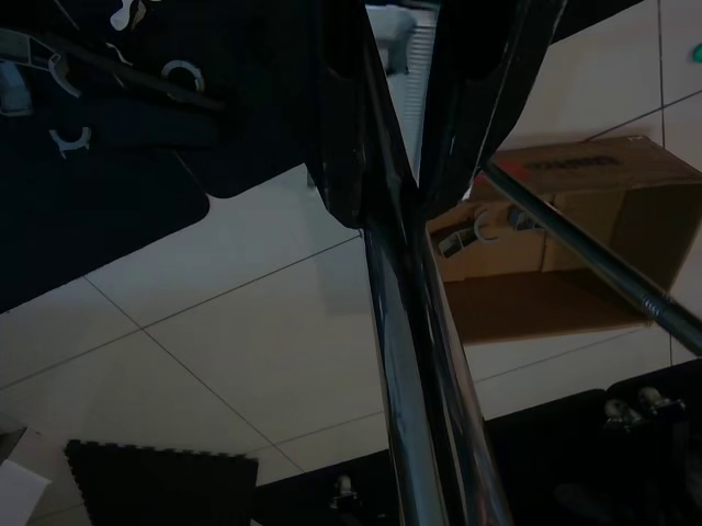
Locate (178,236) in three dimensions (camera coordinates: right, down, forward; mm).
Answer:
(-302, -58, 753)

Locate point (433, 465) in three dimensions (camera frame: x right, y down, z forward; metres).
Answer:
(0.014, 0.034, 0.075)

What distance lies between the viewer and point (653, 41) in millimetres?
592

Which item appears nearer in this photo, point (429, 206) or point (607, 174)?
point (429, 206)

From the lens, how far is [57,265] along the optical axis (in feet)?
2.555

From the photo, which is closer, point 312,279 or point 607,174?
point 607,174

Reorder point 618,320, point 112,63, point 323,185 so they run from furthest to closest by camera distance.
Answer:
1. point 618,320
2. point 112,63
3. point 323,185

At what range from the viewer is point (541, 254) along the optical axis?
30.70 inches

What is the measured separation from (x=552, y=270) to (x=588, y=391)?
1.552ft

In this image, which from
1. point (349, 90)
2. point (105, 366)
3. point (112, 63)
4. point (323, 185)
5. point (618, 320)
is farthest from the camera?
point (105, 366)

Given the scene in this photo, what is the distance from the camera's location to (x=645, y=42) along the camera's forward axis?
0.591m

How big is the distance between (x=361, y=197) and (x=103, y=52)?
0.628 m

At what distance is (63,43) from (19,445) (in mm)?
967

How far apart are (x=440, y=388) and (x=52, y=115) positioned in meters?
0.729

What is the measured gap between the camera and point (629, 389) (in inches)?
42.41

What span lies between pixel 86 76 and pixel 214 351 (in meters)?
0.560

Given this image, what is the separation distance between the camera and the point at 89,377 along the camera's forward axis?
37.51 inches

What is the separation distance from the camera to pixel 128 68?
55.5 cm

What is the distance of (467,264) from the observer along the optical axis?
786mm

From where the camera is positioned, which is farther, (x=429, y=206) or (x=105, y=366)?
(x=105, y=366)

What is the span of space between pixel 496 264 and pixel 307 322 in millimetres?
385

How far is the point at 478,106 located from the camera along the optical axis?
0.228 feet

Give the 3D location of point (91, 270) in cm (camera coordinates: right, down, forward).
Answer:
(-47.6, 0.2, 78.7)
